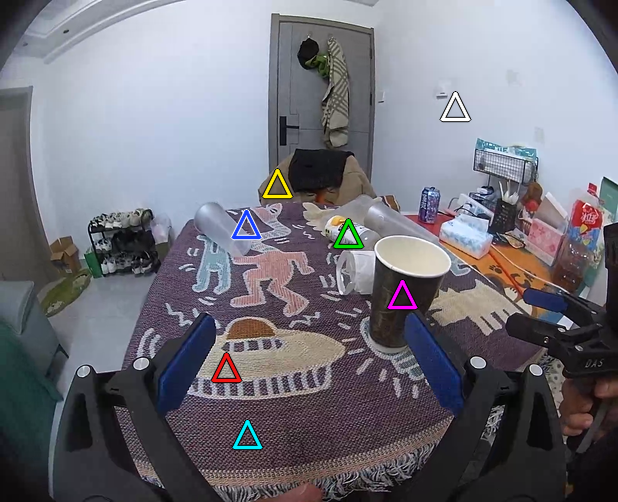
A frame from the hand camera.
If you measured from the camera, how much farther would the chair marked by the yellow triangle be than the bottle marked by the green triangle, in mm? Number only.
710
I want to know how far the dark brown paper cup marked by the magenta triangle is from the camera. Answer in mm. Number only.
223
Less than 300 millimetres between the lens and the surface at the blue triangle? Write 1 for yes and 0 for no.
0
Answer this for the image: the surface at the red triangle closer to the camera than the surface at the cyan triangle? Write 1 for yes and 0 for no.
0
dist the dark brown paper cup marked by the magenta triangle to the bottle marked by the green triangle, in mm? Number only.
282
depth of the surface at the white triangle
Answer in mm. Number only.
950
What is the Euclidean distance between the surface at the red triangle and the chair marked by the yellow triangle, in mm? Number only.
1069
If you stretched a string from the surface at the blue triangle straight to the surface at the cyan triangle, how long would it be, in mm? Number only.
538
